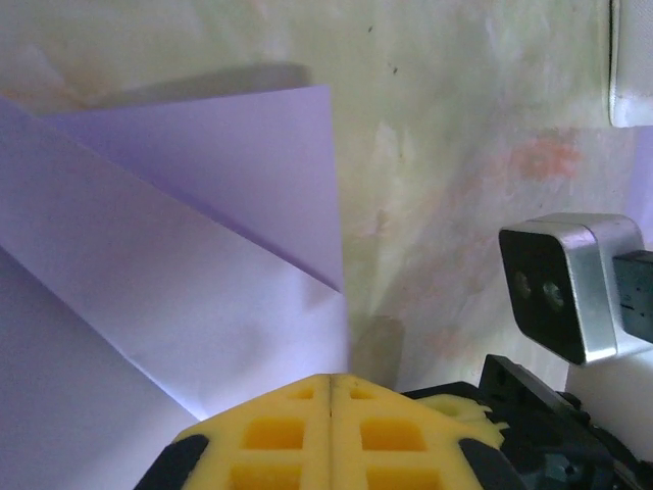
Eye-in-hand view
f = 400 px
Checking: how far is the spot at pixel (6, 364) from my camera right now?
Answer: 7.0 cm.
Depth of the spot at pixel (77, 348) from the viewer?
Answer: 7.7 cm.
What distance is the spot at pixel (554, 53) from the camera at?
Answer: 23.6 cm.
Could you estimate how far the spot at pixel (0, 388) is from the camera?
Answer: 6.9 cm.
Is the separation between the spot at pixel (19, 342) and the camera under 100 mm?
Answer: Yes.
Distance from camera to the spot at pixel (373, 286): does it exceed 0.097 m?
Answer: Yes.
